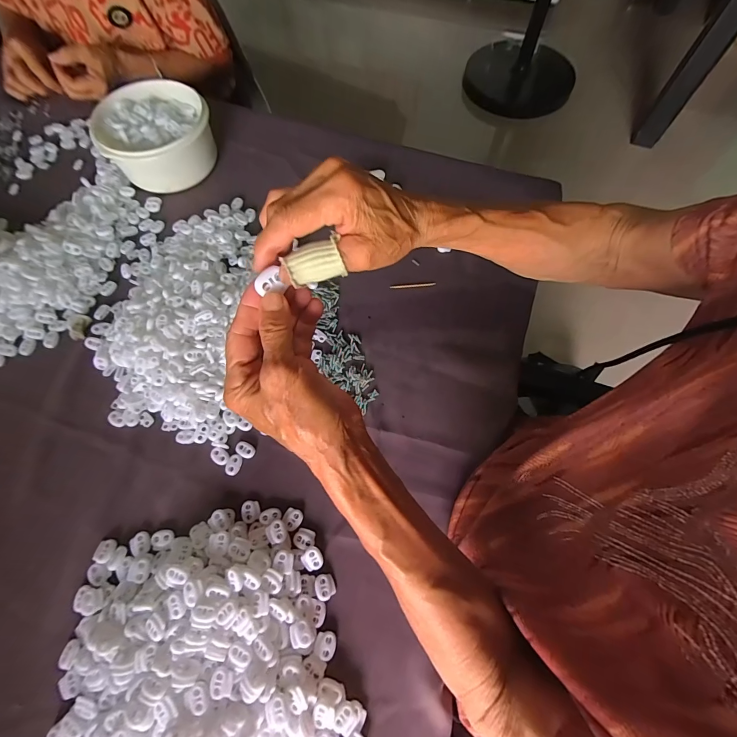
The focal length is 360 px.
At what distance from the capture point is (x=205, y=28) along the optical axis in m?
0.64

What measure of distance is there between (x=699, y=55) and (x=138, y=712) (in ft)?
5.95

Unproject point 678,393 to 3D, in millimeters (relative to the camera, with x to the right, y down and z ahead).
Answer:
(183, 15, 213)

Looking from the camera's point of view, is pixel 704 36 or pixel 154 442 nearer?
pixel 154 442

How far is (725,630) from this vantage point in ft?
0.47

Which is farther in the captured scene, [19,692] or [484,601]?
[19,692]

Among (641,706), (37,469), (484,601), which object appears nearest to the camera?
(641,706)

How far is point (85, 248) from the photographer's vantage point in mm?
488

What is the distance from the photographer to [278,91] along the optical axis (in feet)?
6.62

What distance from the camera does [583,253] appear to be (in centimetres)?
31.6

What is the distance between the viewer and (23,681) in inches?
12.83

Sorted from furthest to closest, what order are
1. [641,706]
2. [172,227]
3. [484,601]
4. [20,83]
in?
[20,83]
[172,227]
[484,601]
[641,706]

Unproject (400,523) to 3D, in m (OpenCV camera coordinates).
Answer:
(0.021, 0.103, 0.239)

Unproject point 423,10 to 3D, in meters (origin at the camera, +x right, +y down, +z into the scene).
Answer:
(0.233, -1.513, 1.521)

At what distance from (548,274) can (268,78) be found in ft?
7.70

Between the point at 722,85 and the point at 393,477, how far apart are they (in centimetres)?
210.0

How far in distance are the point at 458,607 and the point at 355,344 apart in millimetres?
298

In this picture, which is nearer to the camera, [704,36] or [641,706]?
[641,706]

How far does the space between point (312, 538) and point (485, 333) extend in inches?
12.46

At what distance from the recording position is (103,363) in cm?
43.3

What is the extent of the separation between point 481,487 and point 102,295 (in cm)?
53.2

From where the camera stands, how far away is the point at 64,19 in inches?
24.61

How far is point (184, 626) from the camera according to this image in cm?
31.7
